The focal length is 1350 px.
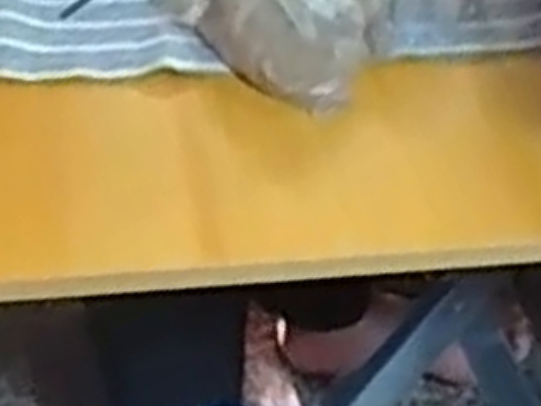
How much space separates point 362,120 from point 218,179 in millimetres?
74

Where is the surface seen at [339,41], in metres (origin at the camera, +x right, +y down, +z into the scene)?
(0.032, -0.075, 0.628)

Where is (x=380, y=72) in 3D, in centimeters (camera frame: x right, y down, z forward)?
(5.2, -6.1, 63.8)

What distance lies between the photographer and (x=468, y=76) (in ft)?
2.166

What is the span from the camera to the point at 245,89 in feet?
2.050

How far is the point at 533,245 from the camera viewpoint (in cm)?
57.4

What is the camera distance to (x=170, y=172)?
0.598 m

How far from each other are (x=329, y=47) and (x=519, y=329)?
2.145 ft

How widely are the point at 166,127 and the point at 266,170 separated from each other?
48 mm

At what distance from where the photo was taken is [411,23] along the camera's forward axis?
2.191ft

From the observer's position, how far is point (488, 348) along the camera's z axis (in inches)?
47.93

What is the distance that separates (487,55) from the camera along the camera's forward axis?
671 millimetres

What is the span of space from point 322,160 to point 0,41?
16.2cm

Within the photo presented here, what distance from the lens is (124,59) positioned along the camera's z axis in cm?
63.4

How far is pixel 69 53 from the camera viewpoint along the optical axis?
24.81 inches

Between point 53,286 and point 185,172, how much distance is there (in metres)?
0.100

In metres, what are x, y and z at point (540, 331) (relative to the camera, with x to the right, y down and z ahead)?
(0.245, 0.116, 1.234)

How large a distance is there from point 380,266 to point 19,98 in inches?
7.43
